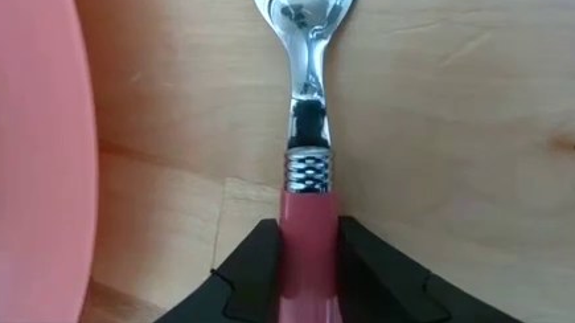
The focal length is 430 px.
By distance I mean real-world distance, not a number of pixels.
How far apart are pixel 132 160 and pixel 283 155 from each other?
42 mm

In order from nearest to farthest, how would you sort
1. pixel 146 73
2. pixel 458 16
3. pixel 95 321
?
pixel 458 16, pixel 146 73, pixel 95 321

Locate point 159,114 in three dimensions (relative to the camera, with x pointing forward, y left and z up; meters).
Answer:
(0.104, 0.032, 0.012)

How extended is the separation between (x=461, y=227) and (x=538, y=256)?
1.5cm

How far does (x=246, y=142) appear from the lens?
0.10 meters

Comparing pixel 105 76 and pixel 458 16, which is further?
pixel 105 76

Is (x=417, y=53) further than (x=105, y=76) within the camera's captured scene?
No

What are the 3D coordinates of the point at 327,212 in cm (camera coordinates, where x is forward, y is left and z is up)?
(9.3, -0.8, -1.1)

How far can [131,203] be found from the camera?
112mm

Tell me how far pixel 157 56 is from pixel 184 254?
1.99 inches

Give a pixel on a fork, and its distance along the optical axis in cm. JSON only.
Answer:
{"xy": [303, 3], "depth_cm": 8.8}

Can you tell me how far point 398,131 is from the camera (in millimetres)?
90

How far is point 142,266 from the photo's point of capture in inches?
4.53

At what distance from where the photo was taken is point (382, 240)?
9.6 centimetres

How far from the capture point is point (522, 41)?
81 millimetres

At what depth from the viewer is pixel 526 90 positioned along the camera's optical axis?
82mm

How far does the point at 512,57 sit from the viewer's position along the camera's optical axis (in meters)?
0.08
